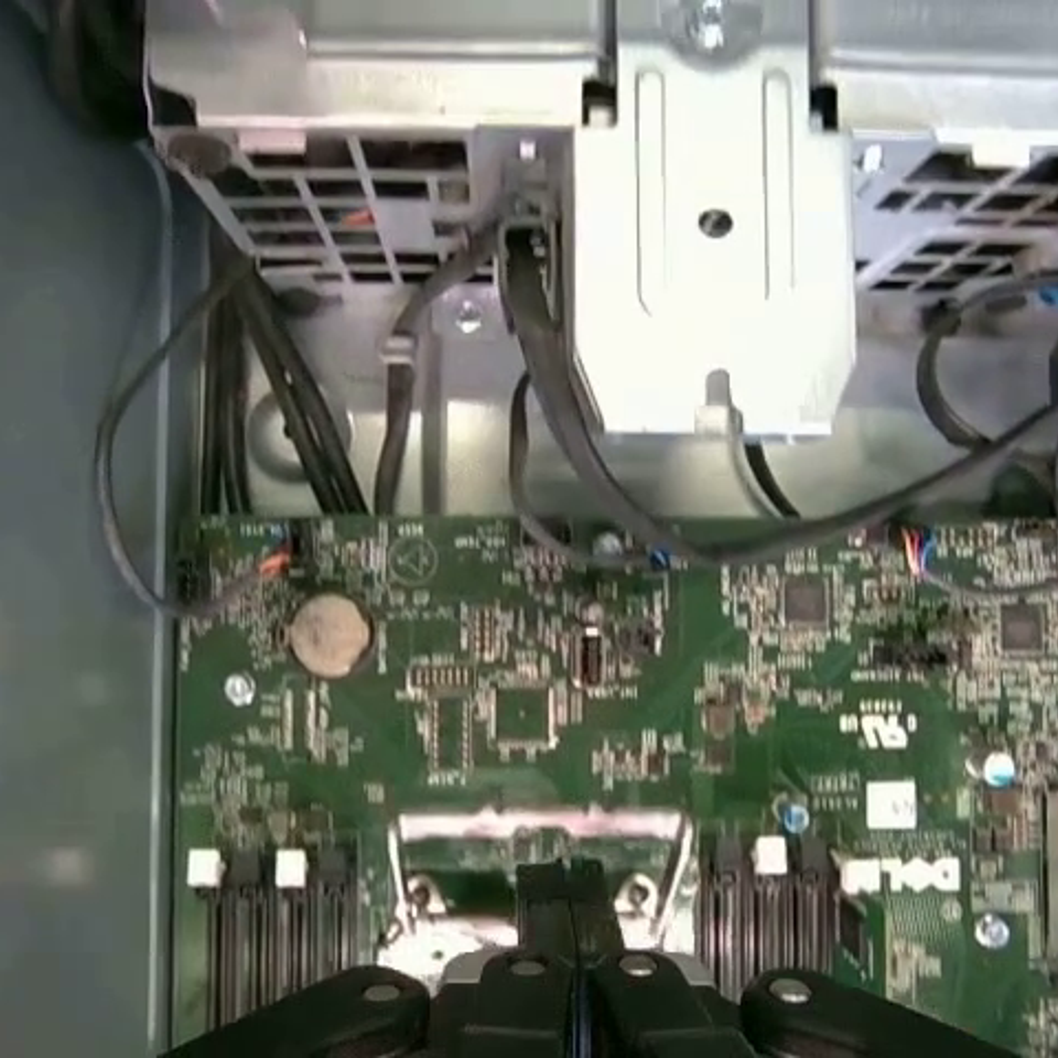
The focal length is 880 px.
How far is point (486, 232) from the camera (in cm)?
19.7
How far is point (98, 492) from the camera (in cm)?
18.4
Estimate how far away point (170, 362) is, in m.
0.221
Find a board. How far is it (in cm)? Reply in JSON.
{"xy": [829, 710], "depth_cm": 22.7}
